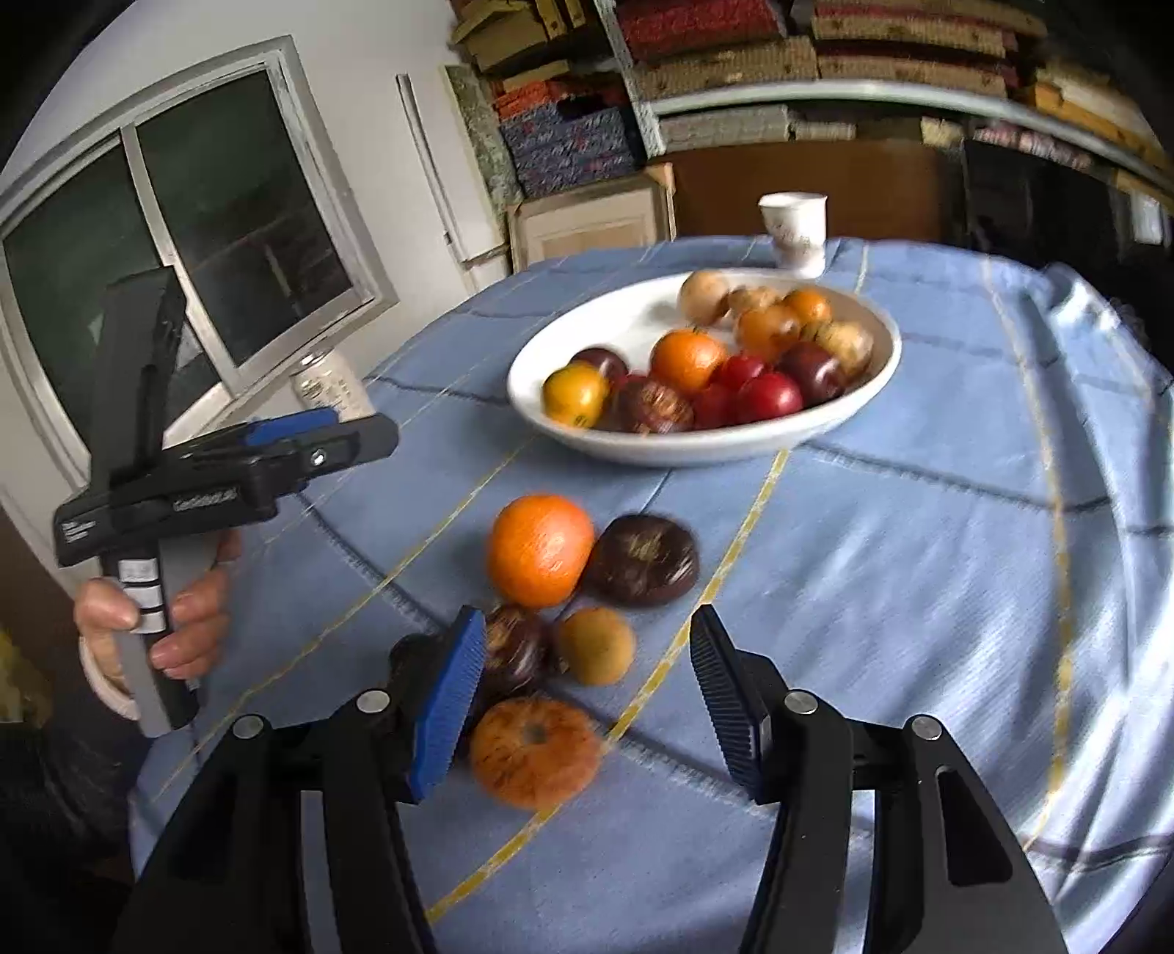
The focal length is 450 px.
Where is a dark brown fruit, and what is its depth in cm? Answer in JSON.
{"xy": [646, 561], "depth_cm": 17.2}
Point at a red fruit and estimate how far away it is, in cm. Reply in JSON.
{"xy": [772, 395], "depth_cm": 19.2}
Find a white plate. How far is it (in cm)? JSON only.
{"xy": [629, 319], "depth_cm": 36.5}
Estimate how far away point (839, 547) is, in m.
0.171
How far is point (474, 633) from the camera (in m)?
0.108
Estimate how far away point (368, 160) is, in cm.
102.3
